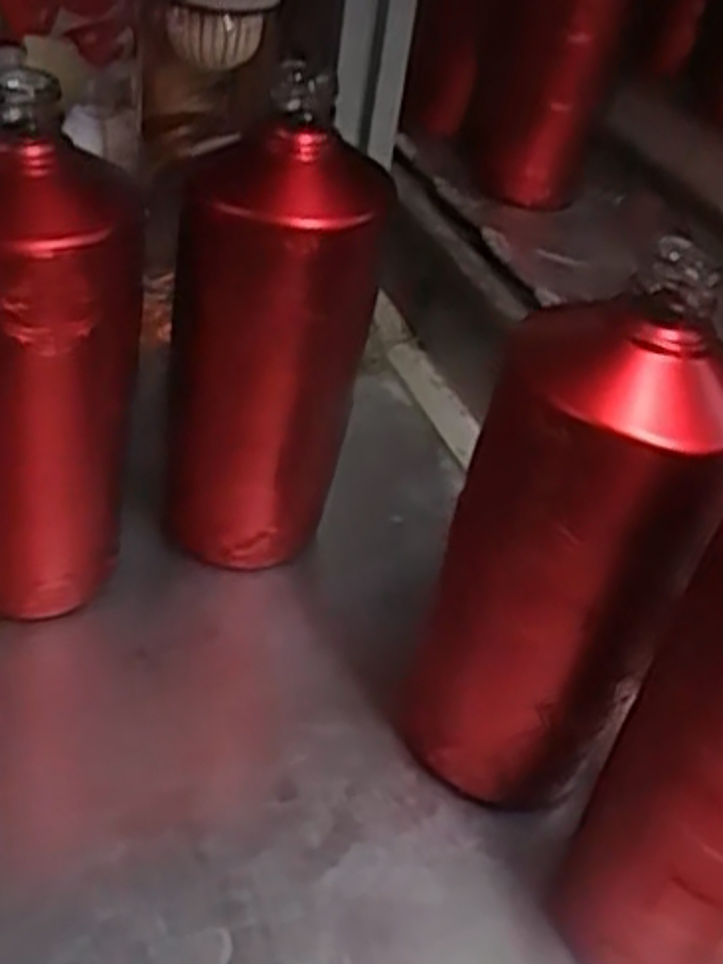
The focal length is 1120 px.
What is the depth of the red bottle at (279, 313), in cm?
49.3
